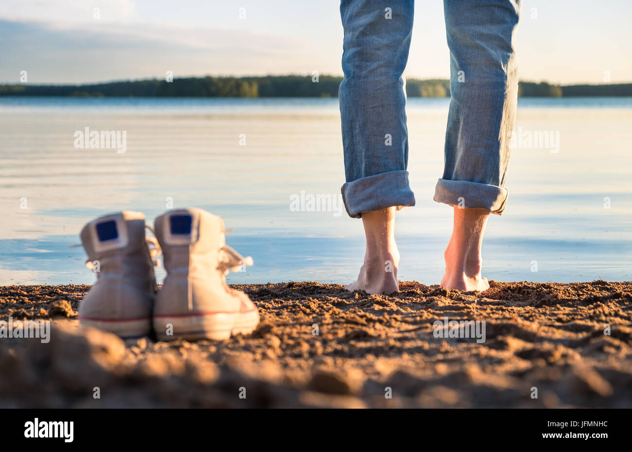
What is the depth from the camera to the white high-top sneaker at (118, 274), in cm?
144.3
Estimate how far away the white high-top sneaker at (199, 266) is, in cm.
144.1
